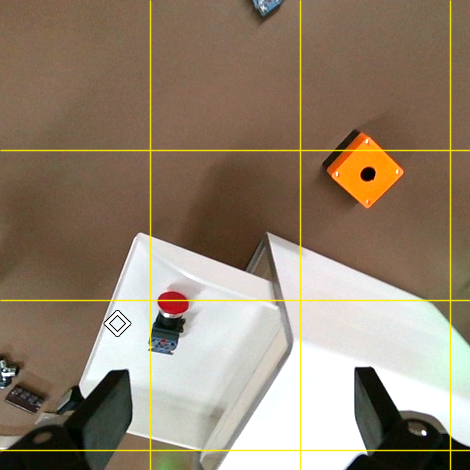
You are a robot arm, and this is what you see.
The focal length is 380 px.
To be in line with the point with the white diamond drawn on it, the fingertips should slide 188 mm left.
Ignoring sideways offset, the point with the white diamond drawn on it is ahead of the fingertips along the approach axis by 339 mm.
